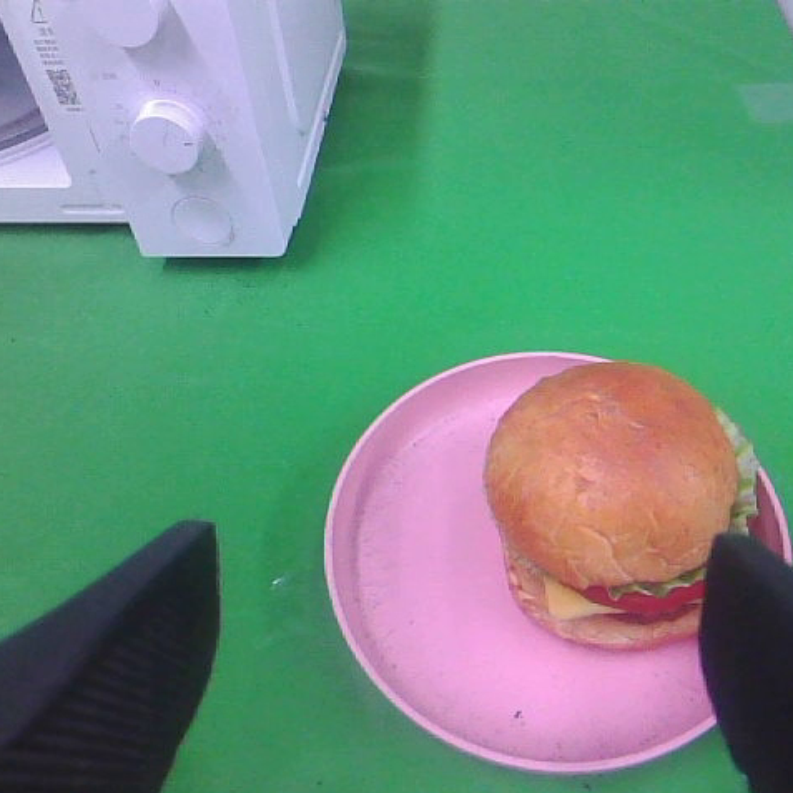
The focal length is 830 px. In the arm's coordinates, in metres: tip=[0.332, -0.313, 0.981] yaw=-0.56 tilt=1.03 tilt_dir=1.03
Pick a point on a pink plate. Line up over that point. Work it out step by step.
Pink plate: pixel (421, 582)
Spot straight below the gripper: below the picture
Offset right in the picture: about -0.023 m
Offset up in the picture: about 0.111 m
Picture right, in the arm's axes = (cos(yaw), sin(yaw)) = (cos(-0.56), sin(-0.56)) = (0.847, -0.531)
Picture up, in the arm's axes = (-sin(yaw), cos(yaw)) = (0.531, 0.847)
Move = offset right * picture right + offset up * picture up = -0.023 * (0.847, -0.531) + 0.111 * (0.531, 0.847) = (0.039, 0.106) m
Target = tip + move = (0.332, -0.313) + (0.039, 0.106) = (0.371, -0.207) m
Length of the move = sqrt(0.039^2 + 0.106^2) = 0.113 m
Lined up to begin with (within 0.02 m)? 0.113 >= 0.02, so no
